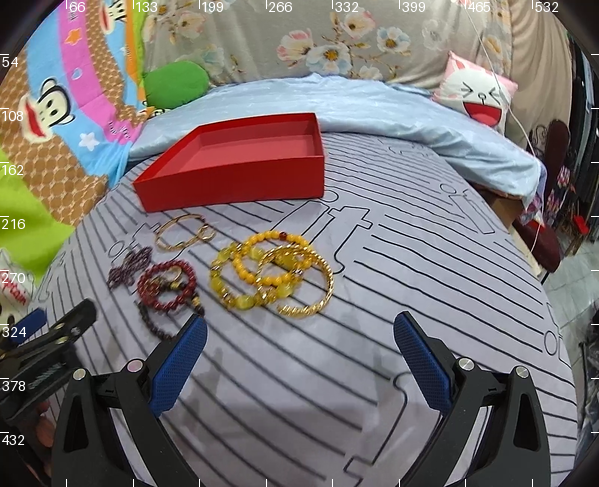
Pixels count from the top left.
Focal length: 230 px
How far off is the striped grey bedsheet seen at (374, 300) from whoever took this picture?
Close to 6.4 inches.
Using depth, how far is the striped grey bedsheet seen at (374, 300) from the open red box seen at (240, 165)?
They're about 7.1 inches apart.
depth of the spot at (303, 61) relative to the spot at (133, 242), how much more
It's 25.0 inches farther away.
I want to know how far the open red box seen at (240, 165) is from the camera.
It's roughly 8.7 inches from the lens.
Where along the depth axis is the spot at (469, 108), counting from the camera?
Somewhere near 25.7 inches.
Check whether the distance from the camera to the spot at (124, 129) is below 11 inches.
No.
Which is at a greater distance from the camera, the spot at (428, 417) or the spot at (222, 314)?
Farther: the spot at (222, 314)
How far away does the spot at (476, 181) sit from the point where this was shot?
Around 16.1 inches.
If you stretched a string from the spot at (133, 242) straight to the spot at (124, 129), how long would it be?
20.1 inches
